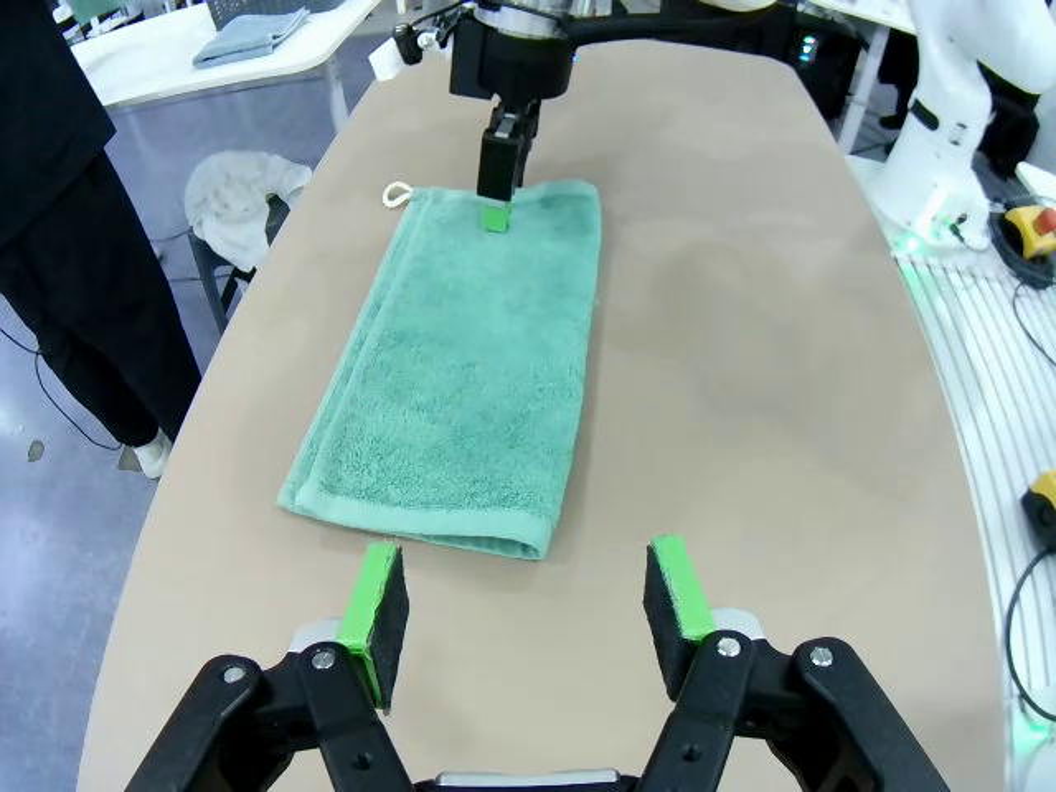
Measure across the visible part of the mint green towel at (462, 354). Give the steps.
Actual span ≈ 18.1 cm
Edges: (351, 332), (584, 378)
Apparent span = sqrt((584 - 351)^2 + (378 - 332)^2) = 237 px
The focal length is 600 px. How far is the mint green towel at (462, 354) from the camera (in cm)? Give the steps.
Depth = focal length * actual span / apparent span = 600 * 18.1 / 237 = 45.8 cm
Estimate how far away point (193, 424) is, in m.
0.403
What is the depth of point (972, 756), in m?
0.254
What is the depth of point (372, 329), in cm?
44.8
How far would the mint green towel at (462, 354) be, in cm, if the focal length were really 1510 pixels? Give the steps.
Depth = focal length * actual span / apparent span = 1510 * 18.1 / 237 = 115.3 cm
